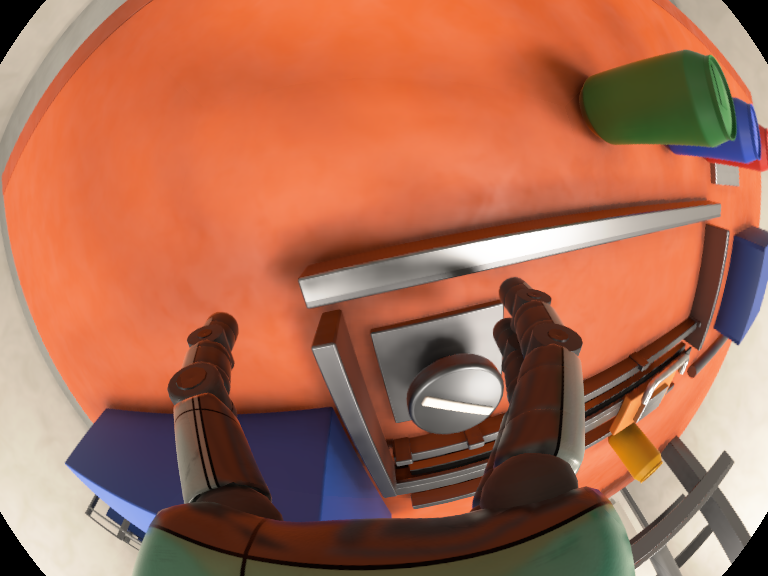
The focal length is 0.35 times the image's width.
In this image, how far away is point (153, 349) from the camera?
7.44 inches

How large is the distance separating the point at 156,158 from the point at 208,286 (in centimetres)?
11.0

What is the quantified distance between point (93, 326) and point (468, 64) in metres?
0.440

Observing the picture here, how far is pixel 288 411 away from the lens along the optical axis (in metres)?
0.216

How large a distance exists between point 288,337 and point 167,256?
0.389 feet

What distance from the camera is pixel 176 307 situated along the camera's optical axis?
0.575 feet

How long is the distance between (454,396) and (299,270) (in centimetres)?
13.2

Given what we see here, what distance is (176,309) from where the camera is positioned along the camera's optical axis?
17.6cm

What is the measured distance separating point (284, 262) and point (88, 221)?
0.740ft

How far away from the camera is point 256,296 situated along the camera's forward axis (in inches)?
6.95

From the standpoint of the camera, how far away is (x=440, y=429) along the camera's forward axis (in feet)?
0.571

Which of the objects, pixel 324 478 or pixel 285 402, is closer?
pixel 324 478

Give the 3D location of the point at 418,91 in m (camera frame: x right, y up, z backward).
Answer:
(0.021, 0.122, -0.134)

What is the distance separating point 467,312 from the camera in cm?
18.2

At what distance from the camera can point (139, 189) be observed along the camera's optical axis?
13.8 centimetres

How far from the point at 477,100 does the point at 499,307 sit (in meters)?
0.145

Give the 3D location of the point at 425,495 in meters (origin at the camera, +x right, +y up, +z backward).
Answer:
(0.056, -0.280, -0.283)

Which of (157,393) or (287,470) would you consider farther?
(157,393)

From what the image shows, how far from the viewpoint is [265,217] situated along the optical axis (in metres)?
0.158

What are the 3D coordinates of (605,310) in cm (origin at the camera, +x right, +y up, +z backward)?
(22.1, -2.2, -20.3)

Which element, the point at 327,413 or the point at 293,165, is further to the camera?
the point at 327,413
